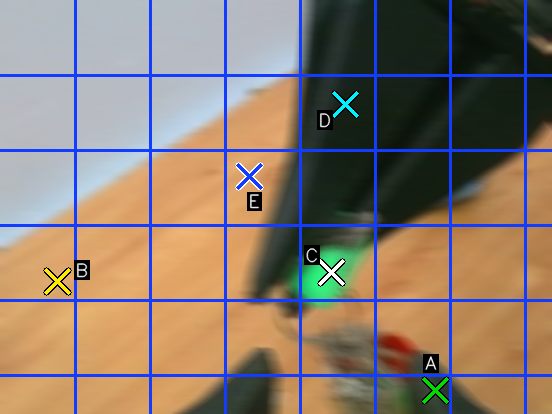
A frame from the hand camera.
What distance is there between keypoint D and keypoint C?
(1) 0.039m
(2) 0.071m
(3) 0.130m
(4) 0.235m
1
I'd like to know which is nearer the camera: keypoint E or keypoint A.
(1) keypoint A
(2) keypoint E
1
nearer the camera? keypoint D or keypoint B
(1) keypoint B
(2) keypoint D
2
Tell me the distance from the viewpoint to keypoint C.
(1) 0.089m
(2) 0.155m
2
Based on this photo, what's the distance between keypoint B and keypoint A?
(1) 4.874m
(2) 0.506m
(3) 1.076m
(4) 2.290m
2
